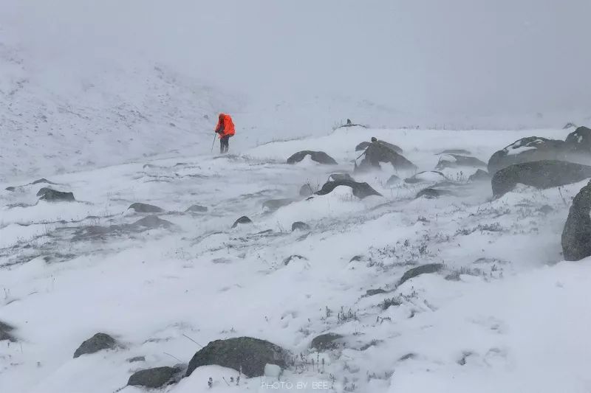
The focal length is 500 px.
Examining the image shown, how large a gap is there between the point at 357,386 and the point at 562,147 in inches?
505

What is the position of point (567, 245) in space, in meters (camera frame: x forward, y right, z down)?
(5.89, 3.19, 0.58)

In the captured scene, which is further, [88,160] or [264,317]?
[88,160]

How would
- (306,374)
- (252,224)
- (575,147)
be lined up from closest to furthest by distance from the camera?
(306,374), (252,224), (575,147)

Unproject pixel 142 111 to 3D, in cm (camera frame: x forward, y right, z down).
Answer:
(3488, -1066, -591)

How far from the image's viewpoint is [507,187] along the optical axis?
409 inches

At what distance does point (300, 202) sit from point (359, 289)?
607 cm

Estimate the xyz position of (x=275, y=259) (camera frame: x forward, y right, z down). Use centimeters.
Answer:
(880, -34, 111)

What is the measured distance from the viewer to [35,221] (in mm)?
13836

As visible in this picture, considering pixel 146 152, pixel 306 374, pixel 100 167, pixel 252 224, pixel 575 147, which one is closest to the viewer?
pixel 306 374

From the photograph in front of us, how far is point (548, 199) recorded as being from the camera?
9.12m

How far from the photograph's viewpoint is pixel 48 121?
29.8 meters

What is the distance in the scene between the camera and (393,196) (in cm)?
1355

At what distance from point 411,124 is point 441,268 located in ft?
112

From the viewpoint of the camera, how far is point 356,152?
21.9 meters

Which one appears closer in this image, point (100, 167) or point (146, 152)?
point (100, 167)

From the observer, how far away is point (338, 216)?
11883mm

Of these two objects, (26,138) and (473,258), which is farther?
(26,138)

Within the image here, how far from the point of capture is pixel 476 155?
19.1 m

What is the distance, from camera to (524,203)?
9.03 meters

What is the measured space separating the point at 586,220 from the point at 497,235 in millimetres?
1745

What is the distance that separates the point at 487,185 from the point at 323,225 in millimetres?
5377

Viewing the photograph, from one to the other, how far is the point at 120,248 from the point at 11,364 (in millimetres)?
4554
